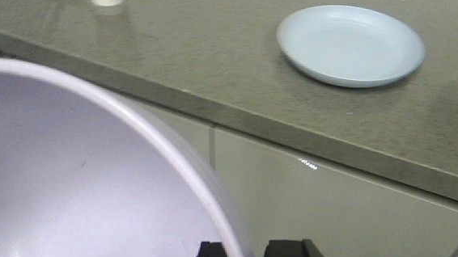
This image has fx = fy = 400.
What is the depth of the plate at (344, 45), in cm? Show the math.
Actual size ≈ 22.6 cm
Edges: (277, 37), (424, 55)
Size in the image = √((424 - 277)² + (55 - 37)²) = 148 px
Depth = focal length × actual size / size in the image = 400 × 22.6 / 148 = 61.1 cm
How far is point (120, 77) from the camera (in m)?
0.618
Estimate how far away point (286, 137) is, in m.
0.562
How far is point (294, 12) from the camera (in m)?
0.761
